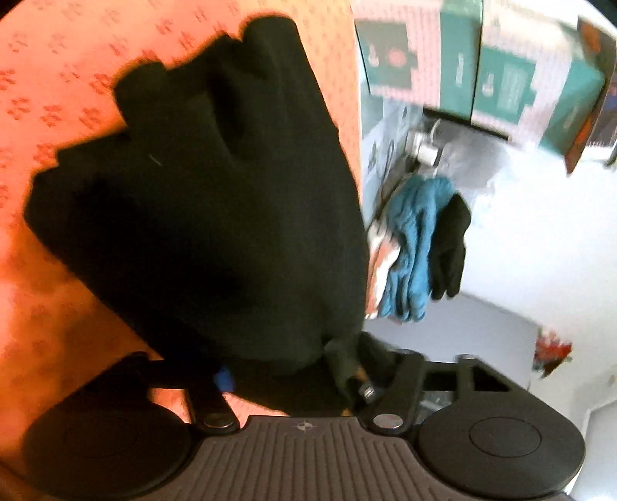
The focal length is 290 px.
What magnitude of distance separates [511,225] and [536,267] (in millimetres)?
297

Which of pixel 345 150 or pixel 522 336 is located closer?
pixel 345 150

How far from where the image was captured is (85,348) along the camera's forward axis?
5.20 inches

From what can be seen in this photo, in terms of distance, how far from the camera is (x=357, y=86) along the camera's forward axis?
0.322 metres

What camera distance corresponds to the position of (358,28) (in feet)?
0.842

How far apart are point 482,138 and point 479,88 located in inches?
27.61

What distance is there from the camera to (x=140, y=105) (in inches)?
4.11

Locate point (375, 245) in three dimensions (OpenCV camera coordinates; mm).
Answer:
(150, -49, 597)

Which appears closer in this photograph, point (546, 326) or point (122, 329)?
point (122, 329)

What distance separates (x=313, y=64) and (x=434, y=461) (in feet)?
0.985

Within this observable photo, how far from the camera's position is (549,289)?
1.123 metres

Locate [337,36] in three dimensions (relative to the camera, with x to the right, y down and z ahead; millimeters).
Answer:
(36, -252, 238)

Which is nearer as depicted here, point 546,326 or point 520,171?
point 520,171

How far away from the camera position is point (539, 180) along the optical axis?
32.42 inches

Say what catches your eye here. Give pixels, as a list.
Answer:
- black cloth [216,216]

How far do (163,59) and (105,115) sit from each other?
1.80 inches

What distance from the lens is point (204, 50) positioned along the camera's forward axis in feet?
0.423

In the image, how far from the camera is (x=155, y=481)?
40mm
